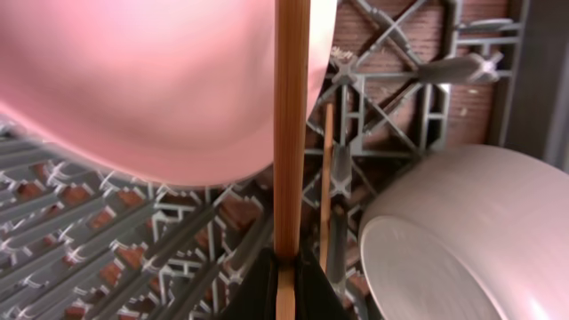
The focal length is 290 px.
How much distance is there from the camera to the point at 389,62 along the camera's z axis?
0.19 m

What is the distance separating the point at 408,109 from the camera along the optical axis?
0.636 ft

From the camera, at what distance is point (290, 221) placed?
0.08 metres

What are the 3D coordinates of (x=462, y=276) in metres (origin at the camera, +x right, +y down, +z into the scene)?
(0.060, 0.039, 0.097)

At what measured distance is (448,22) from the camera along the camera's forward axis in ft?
0.57

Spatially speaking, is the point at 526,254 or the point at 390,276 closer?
the point at 526,254

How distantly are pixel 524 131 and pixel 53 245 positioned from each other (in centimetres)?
37.0

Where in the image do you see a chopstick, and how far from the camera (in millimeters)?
(291,133), 70 millimeters

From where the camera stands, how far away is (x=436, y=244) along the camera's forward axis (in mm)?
104

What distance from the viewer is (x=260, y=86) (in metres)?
0.18

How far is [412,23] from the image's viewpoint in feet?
0.59

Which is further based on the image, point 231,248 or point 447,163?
point 231,248

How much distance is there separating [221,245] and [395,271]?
154mm

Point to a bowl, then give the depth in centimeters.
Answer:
(481, 240), 9.7 centimeters

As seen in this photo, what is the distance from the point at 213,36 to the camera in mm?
187

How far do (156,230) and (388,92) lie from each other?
0.22 m

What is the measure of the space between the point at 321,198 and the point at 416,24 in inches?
5.14

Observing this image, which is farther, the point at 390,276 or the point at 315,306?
the point at 390,276

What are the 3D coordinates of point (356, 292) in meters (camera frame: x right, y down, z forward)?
(0.056, 0.105, 0.230)
